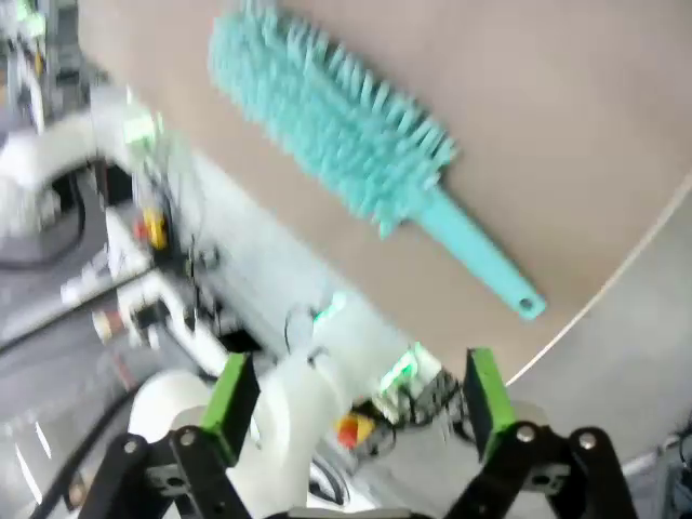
Q1. Verify: the duster seen at x=325, y=120 has smaller depth from the camera than point x=41, y=162.
A1. Yes

Q2. Which of point x=369, y=415 and the handle seen at x=476, y=263 is at the greater distance from the camera?
A2. Point x=369, y=415

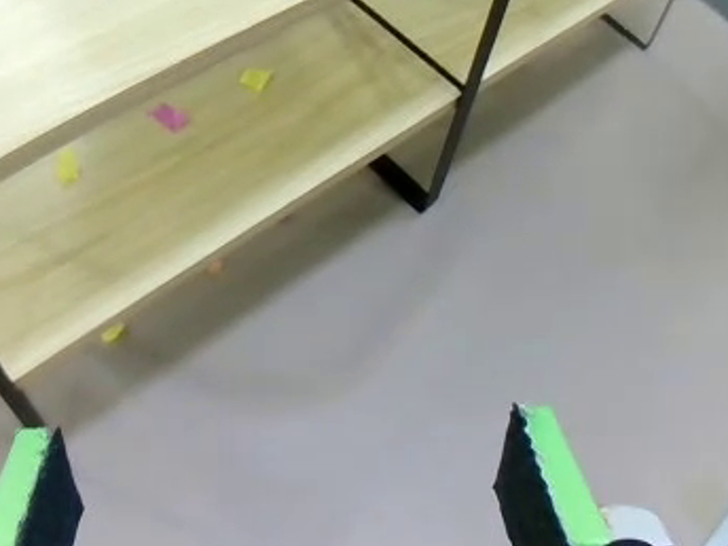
Q3. Verify: point x=703, y=398 has smaller depth from the camera than the shelves seen at x=138, y=3.
A3. No

Q4. Which of point x=96, y=216 and point x=290, y=250 is at the greater distance from the camera?
A4. Point x=290, y=250

